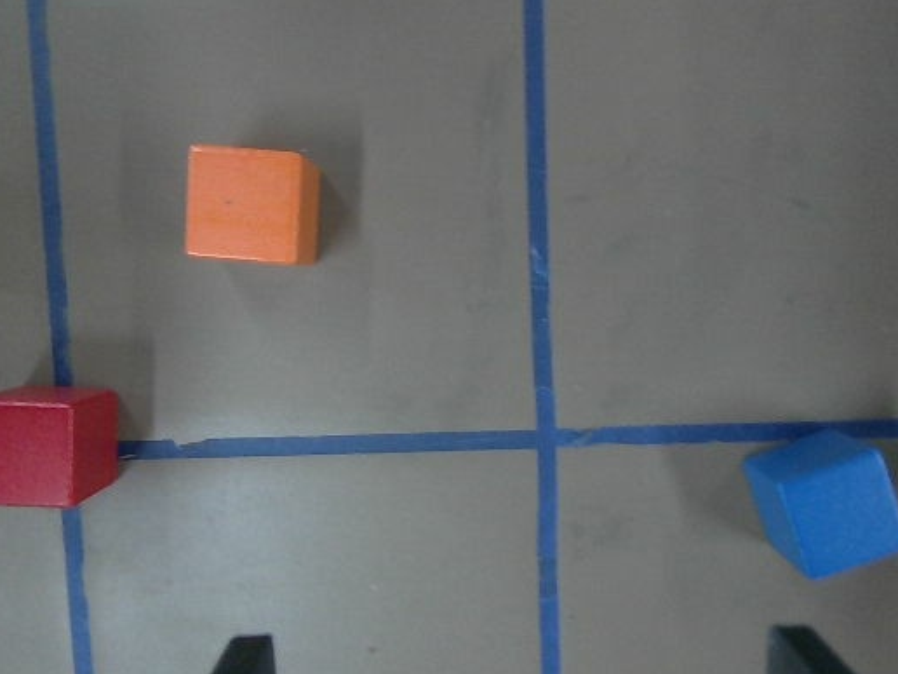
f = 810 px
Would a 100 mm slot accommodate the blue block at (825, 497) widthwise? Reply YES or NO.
YES

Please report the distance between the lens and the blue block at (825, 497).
That's 363 mm.

